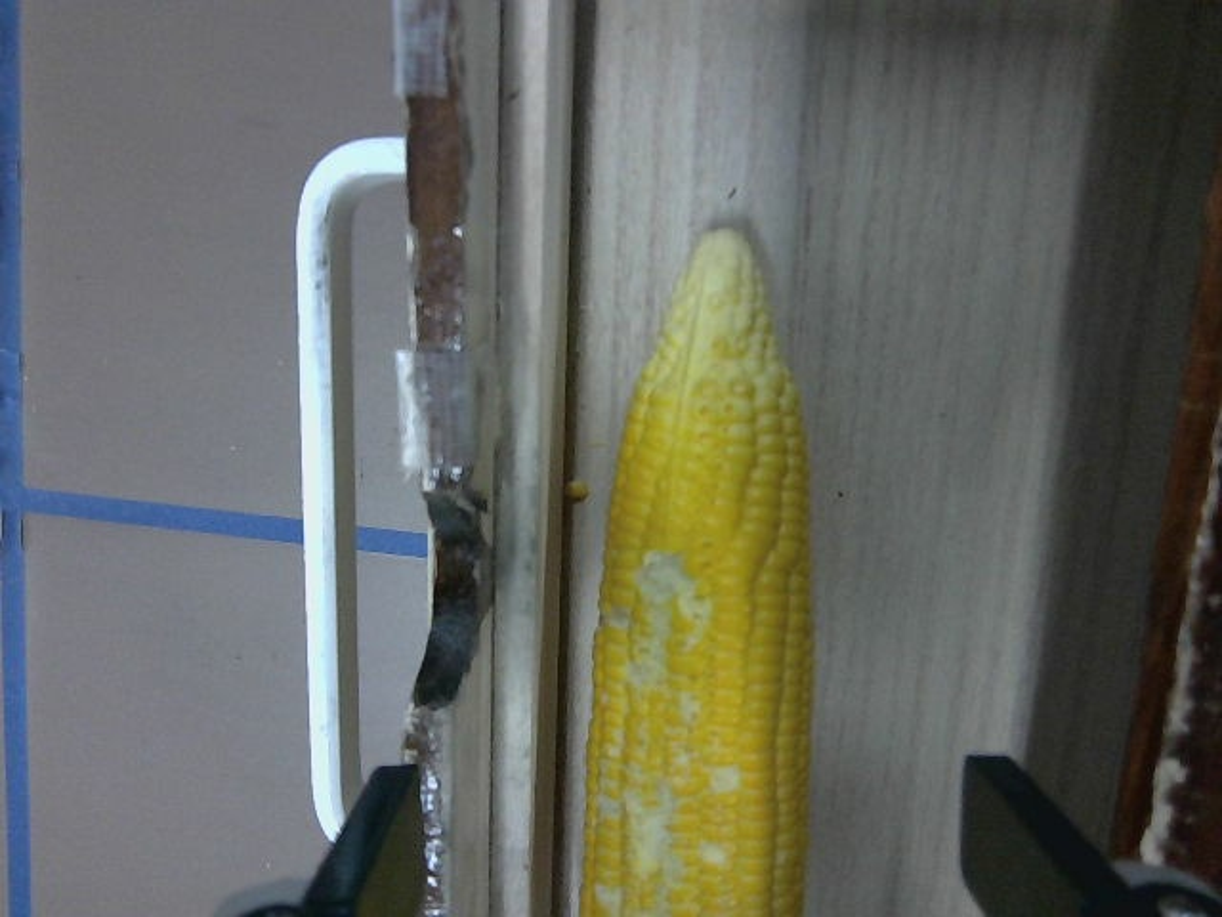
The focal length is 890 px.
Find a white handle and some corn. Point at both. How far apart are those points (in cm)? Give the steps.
White handle: pixel (371, 163), depth ≈ 18.2 cm
Corn: pixel (697, 753), depth ≈ 18.3 cm
Gap across the image ≈ 13.9 cm
Depth gap = 18.3 − 18.2 = 0.1 cm
Total distance = √(gap across the image² + depth gap²) = √(13.9² + 0.1²) = 13.9 cm
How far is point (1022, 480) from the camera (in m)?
0.22
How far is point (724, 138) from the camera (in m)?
0.21
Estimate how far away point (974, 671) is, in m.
0.23
